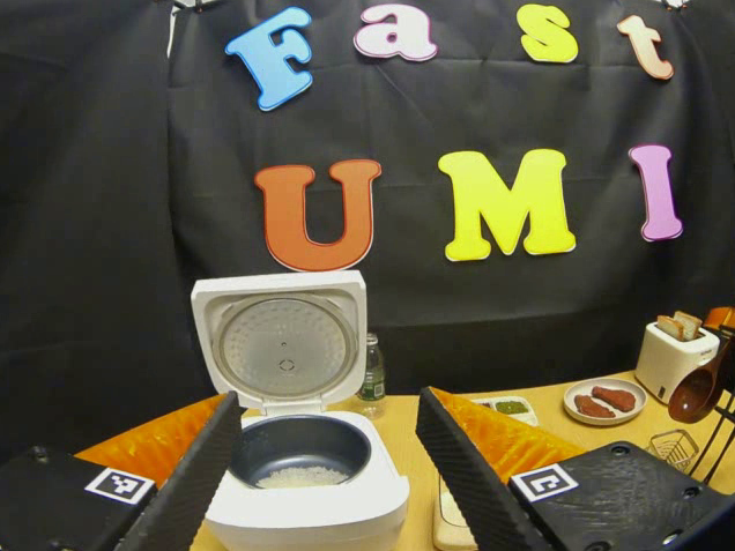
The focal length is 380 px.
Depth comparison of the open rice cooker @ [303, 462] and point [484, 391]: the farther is point [484, 391].
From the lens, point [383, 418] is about 69.6 centimeters away.
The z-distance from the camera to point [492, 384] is 88.1 centimeters.
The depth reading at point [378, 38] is 79.1 centimeters.
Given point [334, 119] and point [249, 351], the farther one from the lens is point [334, 119].
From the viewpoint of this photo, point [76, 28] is 47.8 centimeters away.
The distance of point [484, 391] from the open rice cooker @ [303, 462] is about 55.8 centimeters.
